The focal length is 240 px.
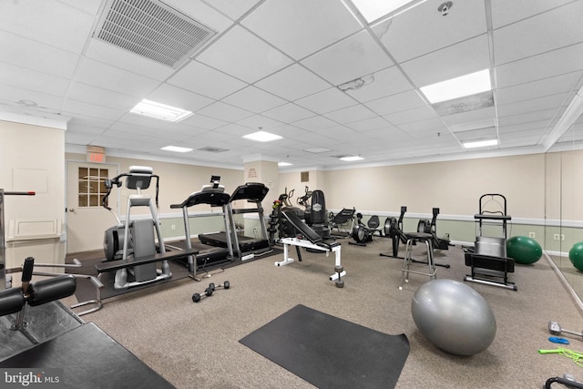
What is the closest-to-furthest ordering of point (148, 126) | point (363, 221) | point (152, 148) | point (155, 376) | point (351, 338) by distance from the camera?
1. point (155, 376)
2. point (351, 338)
3. point (148, 126)
4. point (152, 148)
5. point (363, 221)

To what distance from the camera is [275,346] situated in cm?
213

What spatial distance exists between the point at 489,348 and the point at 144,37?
3919mm

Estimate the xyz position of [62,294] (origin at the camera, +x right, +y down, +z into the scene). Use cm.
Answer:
(-137, 60, 142)

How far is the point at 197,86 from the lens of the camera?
2643 mm

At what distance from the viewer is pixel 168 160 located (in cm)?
731

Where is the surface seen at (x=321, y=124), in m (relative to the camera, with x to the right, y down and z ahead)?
(0.50, -1.19, 4.04)

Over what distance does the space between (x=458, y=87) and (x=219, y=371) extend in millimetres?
3648

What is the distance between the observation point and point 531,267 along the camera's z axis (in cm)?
451

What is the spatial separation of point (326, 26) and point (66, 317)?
3.09m

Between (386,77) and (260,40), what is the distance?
136cm

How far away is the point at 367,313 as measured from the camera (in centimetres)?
272

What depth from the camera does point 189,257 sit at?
4.06 meters

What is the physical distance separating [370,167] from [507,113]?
4.93 meters

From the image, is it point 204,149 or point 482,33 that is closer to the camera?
point 482,33

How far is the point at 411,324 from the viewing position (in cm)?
251

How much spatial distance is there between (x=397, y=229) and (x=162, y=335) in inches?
164

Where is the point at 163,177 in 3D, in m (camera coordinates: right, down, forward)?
(-3.89, -0.53, 7.24)

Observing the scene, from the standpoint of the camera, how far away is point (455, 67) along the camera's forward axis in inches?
89.4

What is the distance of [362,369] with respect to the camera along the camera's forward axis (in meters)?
1.85

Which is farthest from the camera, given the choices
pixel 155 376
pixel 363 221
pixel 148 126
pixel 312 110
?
pixel 363 221

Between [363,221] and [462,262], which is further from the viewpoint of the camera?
[363,221]
